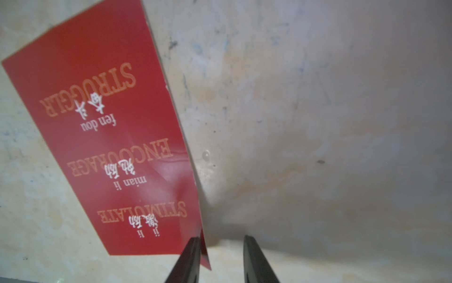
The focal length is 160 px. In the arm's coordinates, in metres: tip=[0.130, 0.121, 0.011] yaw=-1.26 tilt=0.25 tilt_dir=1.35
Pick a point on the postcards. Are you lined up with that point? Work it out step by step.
Postcards: pixel (117, 147)
Where the gripper would land: (225, 235)
Gap right in the picture ≈ -0.063 m
Gap up in the picture ≈ 0.049 m
Picture right, in the arm's axes = (cos(yaw), sin(yaw)) = (cos(-1.26), sin(-1.26)) = (0.306, -0.952)
Picture up, in the arm's axes = (-sin(yaw), cos(yaw)) = (0.952, 0.306)
Move = gap right * picture right + gap up * picture up = -0.063 * (0.306, -0.952) + 0.049 * (0.952, 0.306) = (0.027, 0.075) m
New position = tip + move = (0.130, 0.121) + (0.027, 0.075) = (0.157, 0.196) m
Distance to move = sqrt(0.027^2 + 0.075^2) = 0.080 m
Lined up (within 0.02 m)? 0.080 >= 0.02, so no
